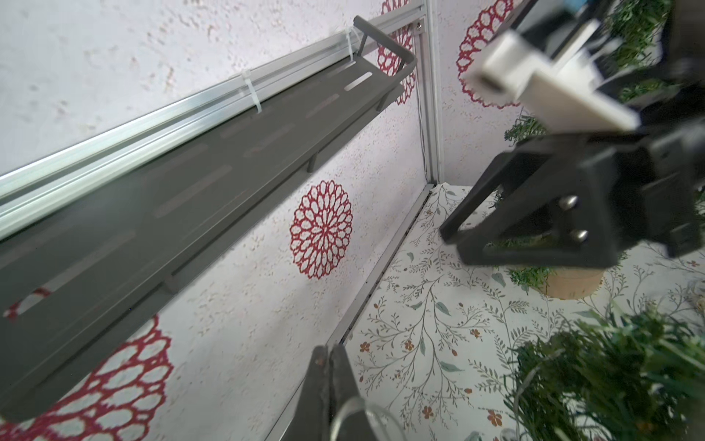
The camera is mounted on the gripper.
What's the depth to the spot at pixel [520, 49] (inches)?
about 5.2in
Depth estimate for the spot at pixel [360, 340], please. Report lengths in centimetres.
about 45.0cm
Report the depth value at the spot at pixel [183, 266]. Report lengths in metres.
about 0.170m
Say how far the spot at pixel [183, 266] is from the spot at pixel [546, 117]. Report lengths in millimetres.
about 252mm
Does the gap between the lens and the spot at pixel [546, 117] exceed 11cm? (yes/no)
yes
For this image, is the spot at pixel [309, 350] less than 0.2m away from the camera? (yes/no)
no
